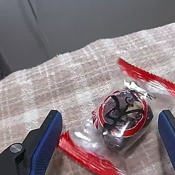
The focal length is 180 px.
Query: At what distance from the camera does the surface at (x=91, y=95) appear? Tell me briefly.
Result: Approximately 14.4 centimetres.
Query: What distance separates the red-ended wrapped snack at (x=123, y=124) from the camera? Tell me briefly.
Result: Somewhere near 10.4 centimetres.
Query: Is it the surface at (x=110, y=106) or the surface at (x=13, y=152) that's farther from the camera? Answer in a sentence.
Result: The surface at (x=110, y=106) sits farther back.
Query: Looking at this photo, what's the depth of the surface at (x=168, y=77)? Tell me briefly.
Result: Depth: 14.6 centimetres.
Query: what depth is the surface at (x=138, y=162) at
Tell me briefly.
Result: 11.3 centimetres or so.
Query: is the surface at (x=127, y=154) nearer to camera compared to the surface at (x=126, y=9)
Return a boolean.
Result: True
